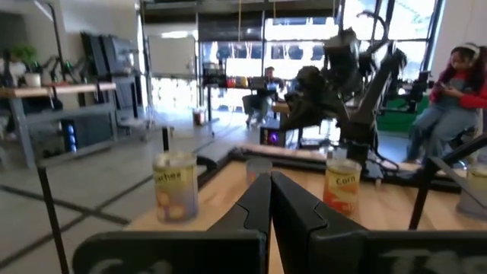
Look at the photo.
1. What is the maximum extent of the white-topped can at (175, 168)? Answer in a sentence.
Physically, the white-topped can at (175, 168) is about 10.6 cm in length.
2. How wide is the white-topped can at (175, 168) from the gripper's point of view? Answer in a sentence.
Side to side, the width of the white-topped can at (175, 168) is about 6.1 cm.
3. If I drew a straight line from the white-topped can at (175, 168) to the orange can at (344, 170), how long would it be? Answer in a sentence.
Measured point to point, the white-topped can at (175, 168) and the orange can at (344, 170) are 30.9 cm apart.
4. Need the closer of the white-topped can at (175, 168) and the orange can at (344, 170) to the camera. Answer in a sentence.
Of the white-topped can at (175, 168) and the orange can at (344, 170), the lower depth value goes to the white-topped can.
